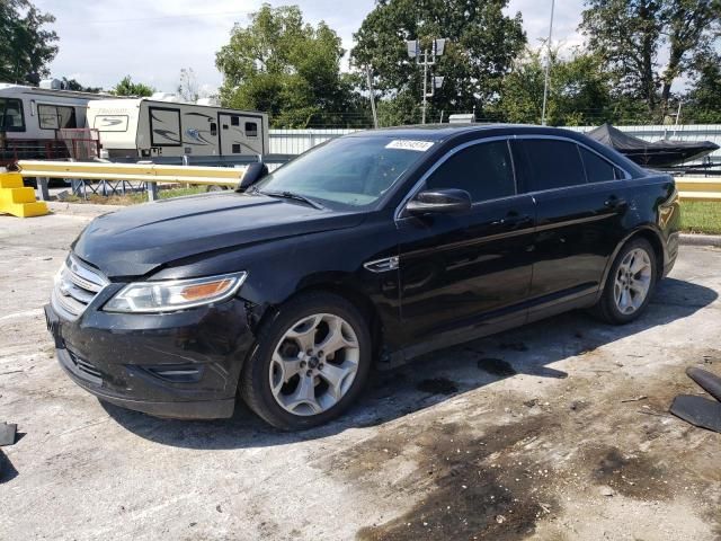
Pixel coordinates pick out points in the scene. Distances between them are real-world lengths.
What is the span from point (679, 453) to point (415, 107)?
44.9 meters

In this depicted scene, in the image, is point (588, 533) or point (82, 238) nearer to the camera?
point (588, 533)

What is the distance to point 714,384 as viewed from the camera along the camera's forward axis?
363 centimetres

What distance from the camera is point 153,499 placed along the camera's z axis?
2.58 m

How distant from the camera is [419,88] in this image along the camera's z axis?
153 feet

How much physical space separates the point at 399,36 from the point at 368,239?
49.7 meters

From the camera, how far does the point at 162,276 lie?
9.11ft

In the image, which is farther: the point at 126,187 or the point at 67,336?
the point at 126,187

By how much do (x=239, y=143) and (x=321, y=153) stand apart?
22.0 metres

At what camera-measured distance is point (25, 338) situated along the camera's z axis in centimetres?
453

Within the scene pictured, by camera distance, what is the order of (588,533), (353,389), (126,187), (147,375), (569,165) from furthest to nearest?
1. (126,187)
2. (569,165)
3. (353,389)
4. (147,375)
5. (588,533)

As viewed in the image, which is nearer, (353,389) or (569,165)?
(353,389)

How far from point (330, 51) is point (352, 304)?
5278 centimetres

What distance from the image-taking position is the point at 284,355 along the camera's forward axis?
9.95 ft

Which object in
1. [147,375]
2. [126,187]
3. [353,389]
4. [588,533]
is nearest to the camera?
[588,533]

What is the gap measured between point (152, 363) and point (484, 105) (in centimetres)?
4608

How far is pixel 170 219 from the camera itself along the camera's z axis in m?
3.32

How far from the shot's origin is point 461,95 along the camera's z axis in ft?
153

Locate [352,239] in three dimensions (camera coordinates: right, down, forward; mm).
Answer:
(-46, -168, 3176)

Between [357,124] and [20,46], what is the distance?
29.9 m

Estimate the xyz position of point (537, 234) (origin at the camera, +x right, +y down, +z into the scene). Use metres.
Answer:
(1.22, -0.24, 4.00)

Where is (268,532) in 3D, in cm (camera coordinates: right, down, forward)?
(-37, 106, 237)

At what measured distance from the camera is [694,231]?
336 inches
